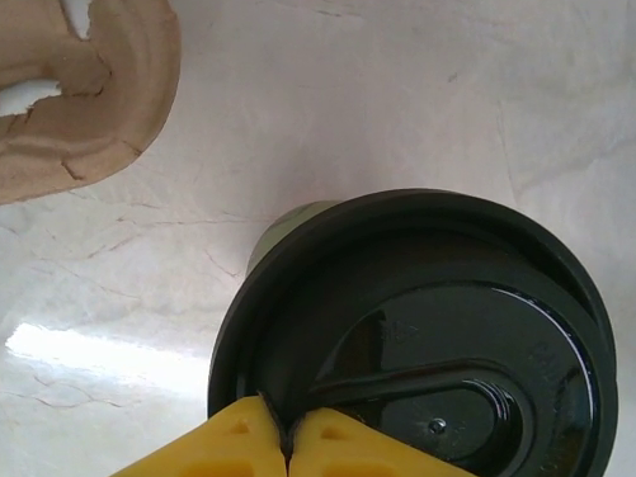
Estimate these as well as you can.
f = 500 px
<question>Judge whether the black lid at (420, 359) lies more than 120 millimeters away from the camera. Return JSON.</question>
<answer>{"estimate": false}</answer>
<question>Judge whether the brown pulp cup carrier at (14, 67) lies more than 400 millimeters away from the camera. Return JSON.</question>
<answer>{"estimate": false}</answer>
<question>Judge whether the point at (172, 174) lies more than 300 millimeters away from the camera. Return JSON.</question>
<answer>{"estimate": false}</answer>
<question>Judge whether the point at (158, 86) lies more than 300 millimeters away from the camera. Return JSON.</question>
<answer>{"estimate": false}</answer>
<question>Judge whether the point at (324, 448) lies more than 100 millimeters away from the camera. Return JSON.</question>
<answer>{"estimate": false}</answer>
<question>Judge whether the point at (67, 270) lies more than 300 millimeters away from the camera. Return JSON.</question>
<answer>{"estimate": false}</answer>
